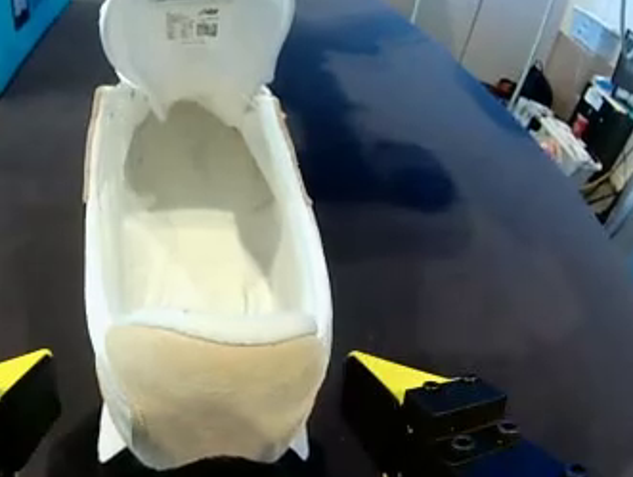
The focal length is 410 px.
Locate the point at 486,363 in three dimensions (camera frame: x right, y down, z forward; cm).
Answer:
(11.4, 7.9, 23.7)

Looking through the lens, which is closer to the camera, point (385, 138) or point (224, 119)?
point (224, 119)

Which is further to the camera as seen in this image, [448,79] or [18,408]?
[448,79]

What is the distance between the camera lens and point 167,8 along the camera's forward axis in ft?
0.43

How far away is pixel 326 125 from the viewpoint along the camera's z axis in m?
0.37

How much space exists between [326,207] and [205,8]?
0.570ft

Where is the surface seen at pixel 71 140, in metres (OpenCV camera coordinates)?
(-0.191, -0.077, 0.271)

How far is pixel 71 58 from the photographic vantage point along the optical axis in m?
0.36

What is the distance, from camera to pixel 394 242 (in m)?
0.29

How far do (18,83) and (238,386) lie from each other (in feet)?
1.34

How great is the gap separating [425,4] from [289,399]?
2.54m

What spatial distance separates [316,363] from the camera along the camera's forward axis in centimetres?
9.1

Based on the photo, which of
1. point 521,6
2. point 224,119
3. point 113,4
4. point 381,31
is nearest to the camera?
point 113,4

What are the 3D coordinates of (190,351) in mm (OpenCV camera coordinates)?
(-26, 24, 81)

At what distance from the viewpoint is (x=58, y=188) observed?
0.24 meters

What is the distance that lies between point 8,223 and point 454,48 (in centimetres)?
267.8

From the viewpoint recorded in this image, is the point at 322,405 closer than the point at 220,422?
No

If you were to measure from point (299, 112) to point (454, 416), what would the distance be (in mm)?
338

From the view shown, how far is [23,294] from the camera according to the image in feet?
0.59

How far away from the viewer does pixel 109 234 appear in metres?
0.13

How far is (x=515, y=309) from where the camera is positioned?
274mm

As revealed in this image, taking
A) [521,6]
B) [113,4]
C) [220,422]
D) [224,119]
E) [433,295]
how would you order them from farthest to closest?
[521,6] → [433,295] → [224,119] → [113,4] → [220,422]

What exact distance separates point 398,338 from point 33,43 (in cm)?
49.9
